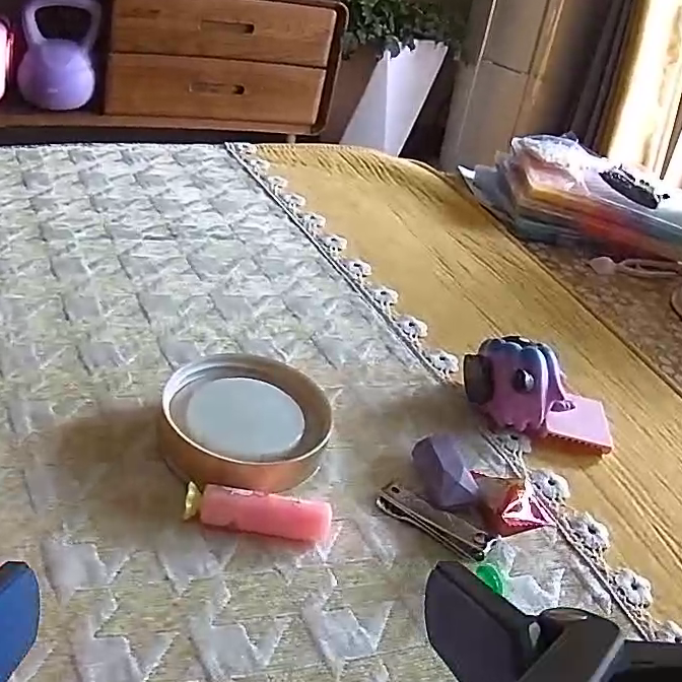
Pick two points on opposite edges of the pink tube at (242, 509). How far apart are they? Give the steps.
Actual size ≈ 5.9 cm
Edge pixels: (187, 500), (331, 524)
Size in pixels = √((331 − 187)² + (524 − 500)²) = 146 px
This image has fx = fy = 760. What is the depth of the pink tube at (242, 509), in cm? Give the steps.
Distance from the camera = focal length × actual size ÷ size in pixels = 760 × 5.9 ÷ 146 = 30.7 cm
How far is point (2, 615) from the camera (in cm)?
12.3
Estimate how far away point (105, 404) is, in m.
0.358
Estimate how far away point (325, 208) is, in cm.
57.2
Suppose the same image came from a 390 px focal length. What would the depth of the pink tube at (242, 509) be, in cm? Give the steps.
Distance from the camera = focal length × actual size ÷ size in pixels = 390 × 5.9 ÷ 146 = 15.8 cm
